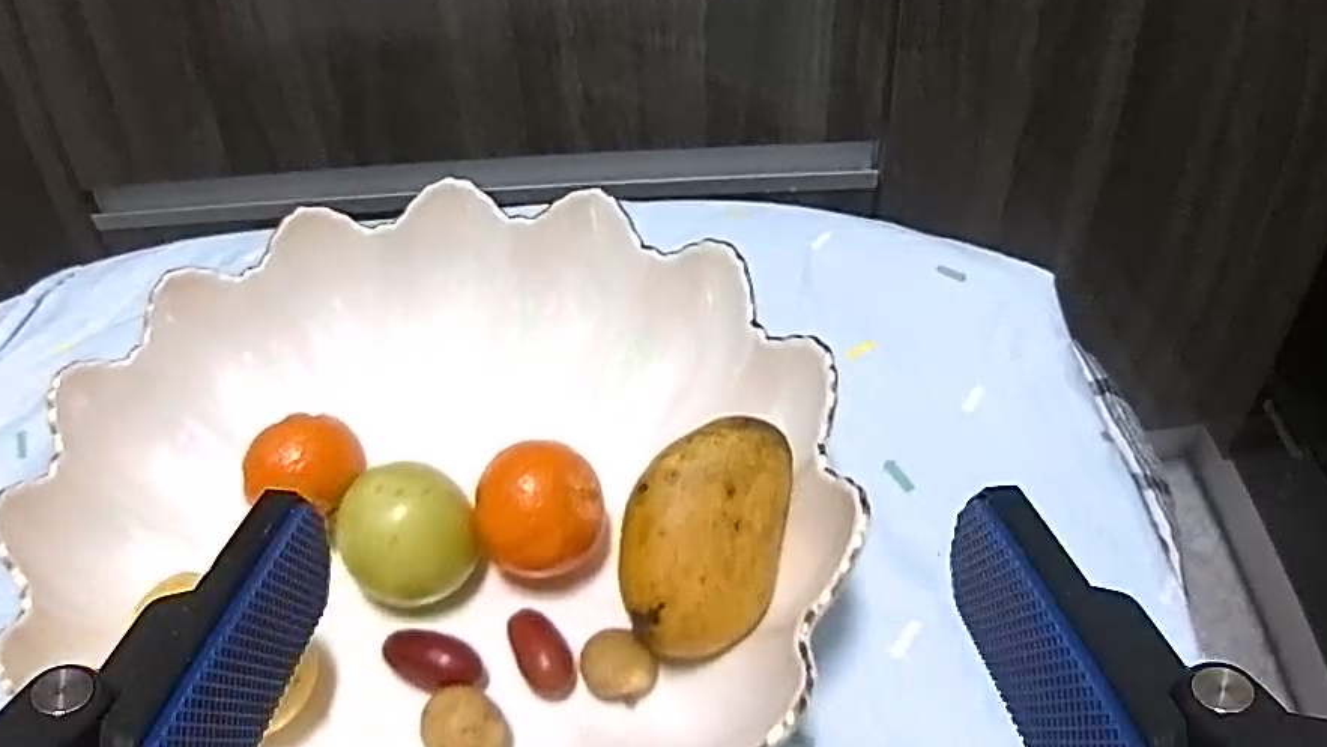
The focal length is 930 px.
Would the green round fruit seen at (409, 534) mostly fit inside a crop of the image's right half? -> No
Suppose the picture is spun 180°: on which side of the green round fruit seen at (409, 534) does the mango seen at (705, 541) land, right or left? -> Left
